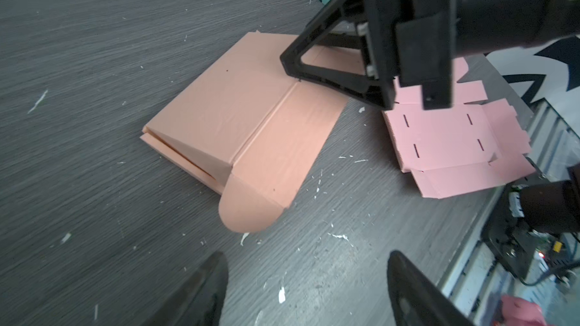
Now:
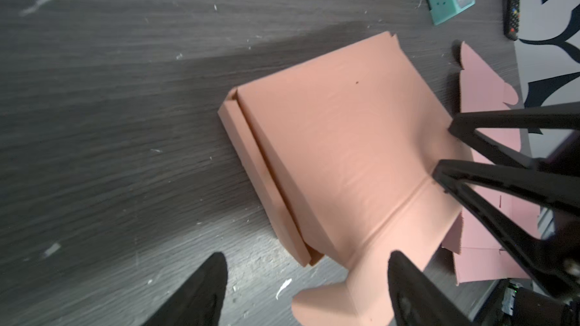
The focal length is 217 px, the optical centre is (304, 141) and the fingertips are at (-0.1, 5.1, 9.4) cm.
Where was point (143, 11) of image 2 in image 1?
[95, 86]
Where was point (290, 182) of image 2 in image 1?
[184, 146]
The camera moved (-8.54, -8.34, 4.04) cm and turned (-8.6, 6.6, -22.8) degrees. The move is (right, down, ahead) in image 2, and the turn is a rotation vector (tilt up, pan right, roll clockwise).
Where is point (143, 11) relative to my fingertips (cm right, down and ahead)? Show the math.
Same point in image 1: (95, 86)
Lens distortion: small
With the camera's turn undone = (95, 86) rotated by (8.6, -6.6, 22.8) degrees = (74, -62)
Parallax in y = -62 - 11 = -73 px
Pixels from centre = -62 - 141 = -203 px
Depth = (focal length * move down - pixels from centre * move ahead) / parallax = (217 * (-8.34) - (-203) * 4.04) / (-73) = (-1809.78 - (-820.12)) / (-73) = -989.66 / (-73) = 13.6 cm
Right of the camera: about -10.2 cm
Down from the camera: about -7.7 cm
From the fingertips = (right, down, depth) - fingertips = (-10.2, -7.7, 13.6) - (-0.1, 5.1, 9.4) = (-10.1, -12.8, 4.2) cm
Is that point where the fingertips would close? no
